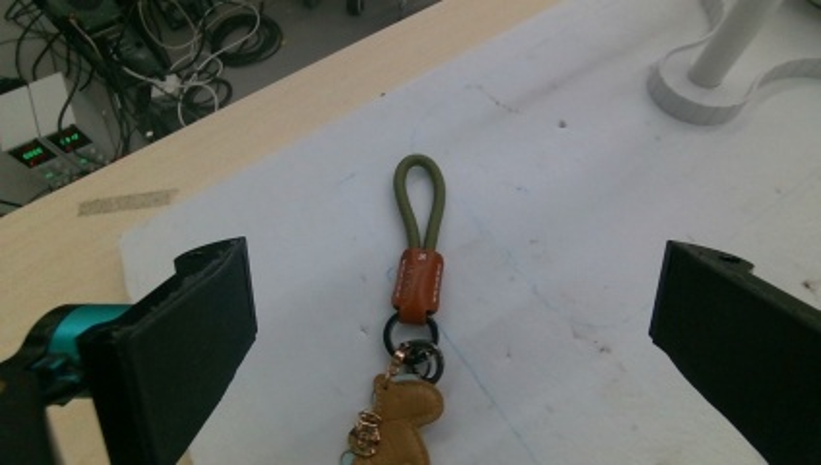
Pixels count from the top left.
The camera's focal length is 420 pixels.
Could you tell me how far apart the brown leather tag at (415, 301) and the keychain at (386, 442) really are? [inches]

2.6 in.

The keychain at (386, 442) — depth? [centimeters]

18.8 cm.

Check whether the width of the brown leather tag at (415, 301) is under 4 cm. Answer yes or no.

Yes.

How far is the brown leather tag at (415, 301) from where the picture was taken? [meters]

0.211 m.

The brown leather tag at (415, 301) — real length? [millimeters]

37 mm.

